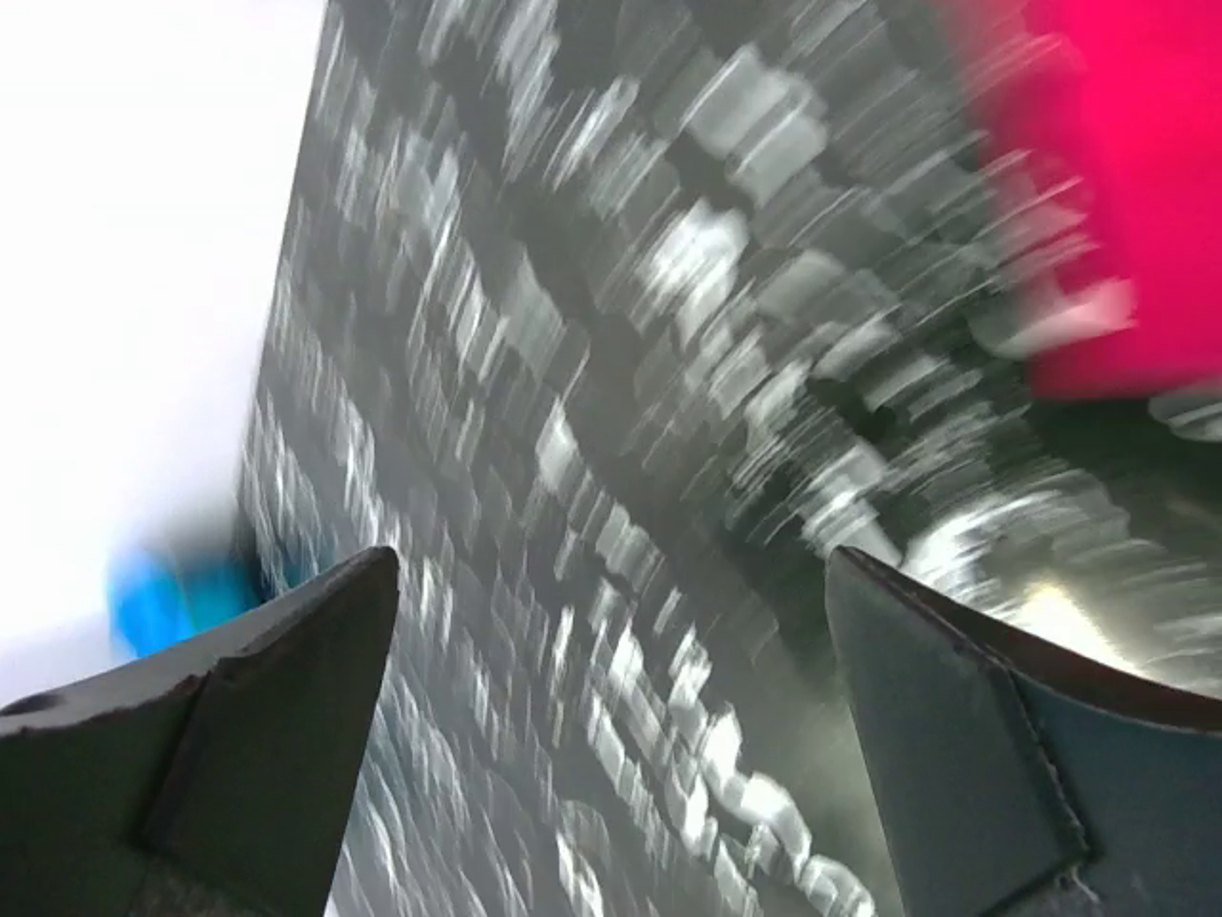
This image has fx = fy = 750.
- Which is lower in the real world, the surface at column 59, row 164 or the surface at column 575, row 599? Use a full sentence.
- The one that's lower is the surface at column 575, row 599.
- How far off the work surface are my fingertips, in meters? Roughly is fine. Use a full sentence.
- The tool tip's height over the work surface is 0.13 meters.
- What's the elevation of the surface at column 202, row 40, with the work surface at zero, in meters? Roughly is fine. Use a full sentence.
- Relative to the work surface, the height of the surface at column 202, row 40 is 0.07 meters.
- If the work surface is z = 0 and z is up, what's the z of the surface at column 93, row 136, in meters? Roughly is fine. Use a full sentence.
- Relative to the work surface, the height of the surface at column 93, row 136 is 0.13 meters.
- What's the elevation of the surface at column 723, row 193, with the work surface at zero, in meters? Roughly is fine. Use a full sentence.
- Relative to the work surface, the height of the surface at column 723, row 193 is 0.00 meters.
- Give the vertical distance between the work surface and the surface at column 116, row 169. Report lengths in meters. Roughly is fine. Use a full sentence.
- Relative to the work surface, the height of the surface at column 116, row 169 is 0.12 meters.
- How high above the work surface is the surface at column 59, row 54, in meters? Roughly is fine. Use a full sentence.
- Relative to the work surface, the height of the surface at column 59, row 54 is 0.14 meters.
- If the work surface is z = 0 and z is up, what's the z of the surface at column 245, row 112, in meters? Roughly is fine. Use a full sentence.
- The surface at column 245, row 112 is 0.04 meters above the work surface.
